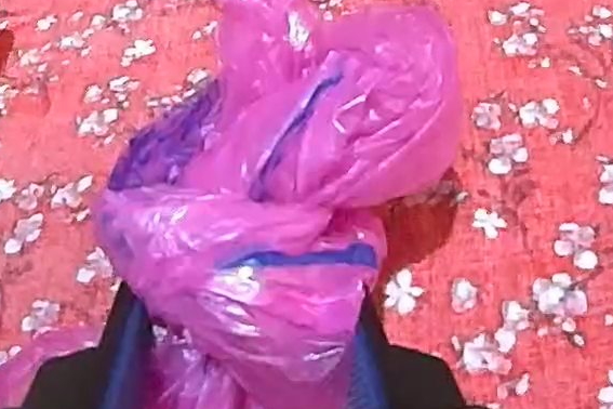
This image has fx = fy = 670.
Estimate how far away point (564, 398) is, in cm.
11.6
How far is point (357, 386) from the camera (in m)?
0.093
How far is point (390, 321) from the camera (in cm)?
13.8
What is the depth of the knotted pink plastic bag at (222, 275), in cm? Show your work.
True size ≈ 4.7 cm
Edge pixels: (99, 228), (355, 327)
Size in pixels = √((355 − 99)² + (327 − 228)²) = 274 px
Distance = focal length × true size / size in pixels = 670 × 4.7 / 274 = 11.5 cm
